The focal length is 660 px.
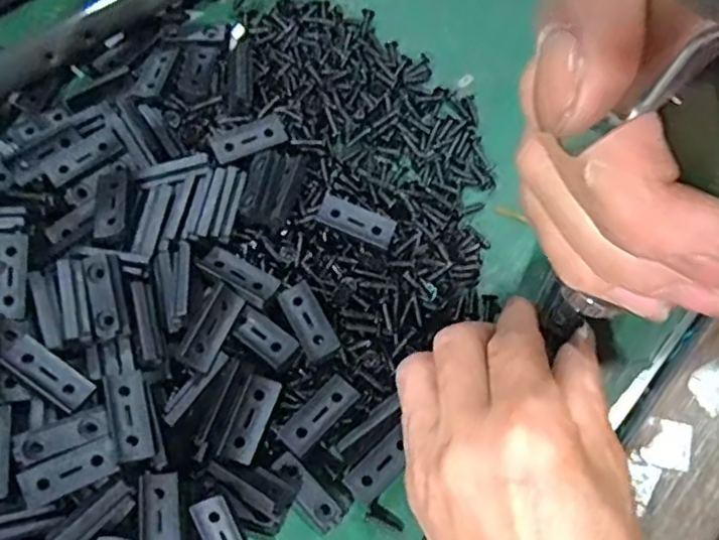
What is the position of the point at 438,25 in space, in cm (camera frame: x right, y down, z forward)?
(4.3, -13.3, 35.9)

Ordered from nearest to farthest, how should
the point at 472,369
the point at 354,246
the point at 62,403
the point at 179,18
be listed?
1. the point at 472,369
2. the point at 62,403
3. the point at 354,246
4. the point at 179,18

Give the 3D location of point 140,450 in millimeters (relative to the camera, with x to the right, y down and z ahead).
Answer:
(-82, 68, 247)

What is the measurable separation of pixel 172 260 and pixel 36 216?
66 millimetres

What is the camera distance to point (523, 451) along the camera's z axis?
0.650ft

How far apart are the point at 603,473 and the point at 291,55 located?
9.83 inches

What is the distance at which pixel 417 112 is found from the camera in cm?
33.3

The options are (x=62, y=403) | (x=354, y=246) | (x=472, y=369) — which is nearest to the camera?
(x=472, y=369)

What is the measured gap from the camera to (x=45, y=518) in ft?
0.807

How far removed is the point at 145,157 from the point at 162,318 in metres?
0.083

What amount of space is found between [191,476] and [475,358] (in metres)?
0.124

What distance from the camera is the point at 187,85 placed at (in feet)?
1.092

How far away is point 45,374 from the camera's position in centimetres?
25.8

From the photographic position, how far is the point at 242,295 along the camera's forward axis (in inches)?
10.86

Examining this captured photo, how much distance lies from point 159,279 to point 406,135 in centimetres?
13.8

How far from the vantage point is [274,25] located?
1.163 ft

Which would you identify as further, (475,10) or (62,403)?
(475,10)

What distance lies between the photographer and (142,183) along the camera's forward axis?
0.977 ft

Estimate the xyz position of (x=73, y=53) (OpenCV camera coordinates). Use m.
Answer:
(-0.142, -0.107, 0.327)

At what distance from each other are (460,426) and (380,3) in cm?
24.9

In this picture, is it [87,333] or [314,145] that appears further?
[314,145]

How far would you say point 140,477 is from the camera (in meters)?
0.249
